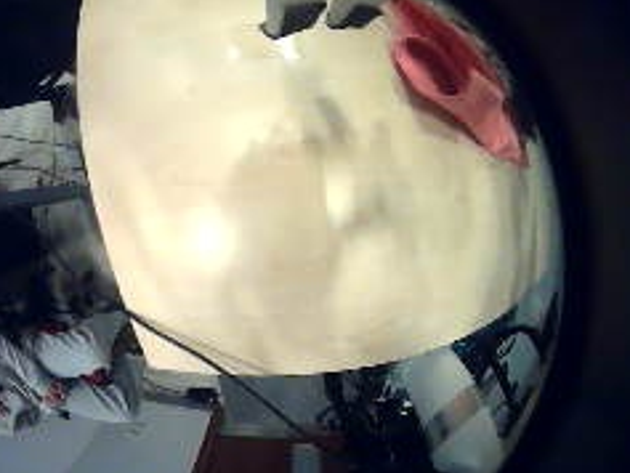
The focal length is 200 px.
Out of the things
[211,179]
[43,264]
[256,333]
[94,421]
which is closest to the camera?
[211,179]

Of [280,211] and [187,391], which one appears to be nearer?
[280,211]

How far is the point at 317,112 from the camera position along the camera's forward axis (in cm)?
16.4

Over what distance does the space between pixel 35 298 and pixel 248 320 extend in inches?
82.88

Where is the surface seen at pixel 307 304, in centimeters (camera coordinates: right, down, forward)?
(-0.5, 6.5, 19.5)

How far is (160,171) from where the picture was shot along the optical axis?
0.138m

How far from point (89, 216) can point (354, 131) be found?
139.2 centimetres

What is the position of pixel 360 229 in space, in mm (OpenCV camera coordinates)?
(40, -6, 191)

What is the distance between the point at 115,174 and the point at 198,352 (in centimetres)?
22.6

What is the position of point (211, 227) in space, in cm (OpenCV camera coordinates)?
(-8.8, -1.0, 15.9)

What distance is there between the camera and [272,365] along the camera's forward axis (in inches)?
8.07

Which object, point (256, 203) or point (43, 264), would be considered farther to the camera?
point (43, 264)

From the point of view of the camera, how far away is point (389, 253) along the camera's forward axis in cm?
20.3

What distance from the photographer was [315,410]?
47.7 cm

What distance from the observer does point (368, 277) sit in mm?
203

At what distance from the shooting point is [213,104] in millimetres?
141

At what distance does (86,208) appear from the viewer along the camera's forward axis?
634mm

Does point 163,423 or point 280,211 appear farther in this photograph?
point 163,423

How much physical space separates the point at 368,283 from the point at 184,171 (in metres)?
0.199

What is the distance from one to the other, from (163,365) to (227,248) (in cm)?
19.6

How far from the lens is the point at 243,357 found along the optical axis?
0.195 metres

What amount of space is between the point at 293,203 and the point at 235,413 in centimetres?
62.3

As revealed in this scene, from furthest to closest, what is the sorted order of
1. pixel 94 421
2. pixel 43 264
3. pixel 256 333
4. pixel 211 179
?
pixel 43 264, pixel 94 421, pixel 256 333, pixel 211 179
